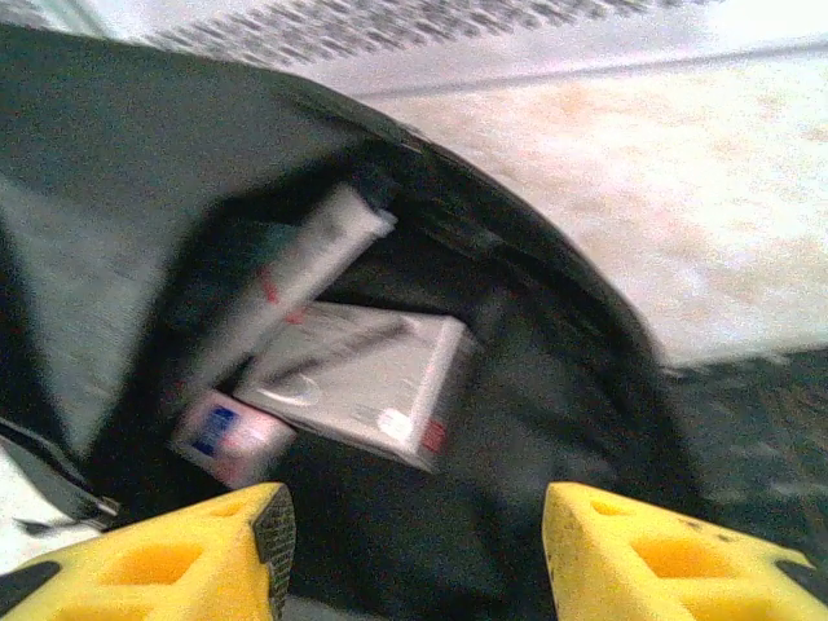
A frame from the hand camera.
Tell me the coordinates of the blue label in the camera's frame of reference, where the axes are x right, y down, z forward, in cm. (-12.9, 6.9, 33.9)
